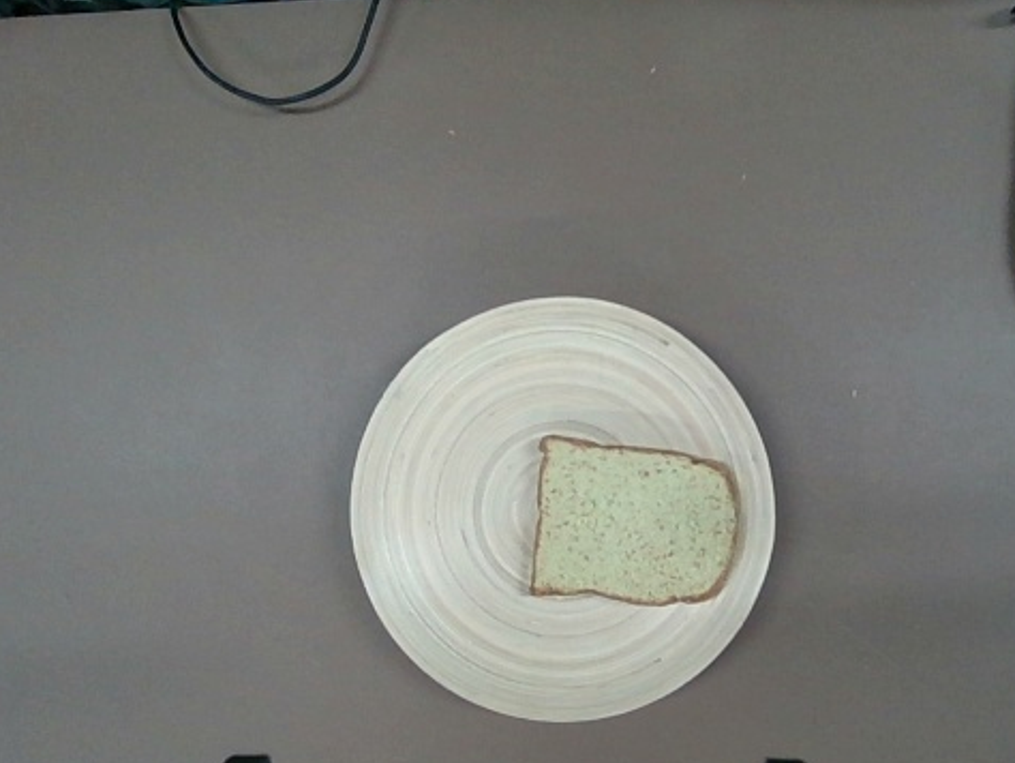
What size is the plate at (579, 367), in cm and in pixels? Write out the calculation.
True size ≈ 30.6 cm
Opposite edges: (563, 298), (563, 721)
Size in the image = 721 - 298 = 423 px
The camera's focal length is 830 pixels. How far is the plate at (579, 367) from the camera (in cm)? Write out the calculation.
Distance = focal length · true size / size in the image = 830 · 30.6 / 423 = 60.0 cm
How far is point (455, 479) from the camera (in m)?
0.61
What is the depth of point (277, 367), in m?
0.63
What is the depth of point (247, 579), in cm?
63.6
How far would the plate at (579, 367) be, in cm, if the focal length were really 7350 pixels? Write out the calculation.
Distance = focal length · true size / size in the image = 7350 · 30.6 / 423 = 531.7 cm
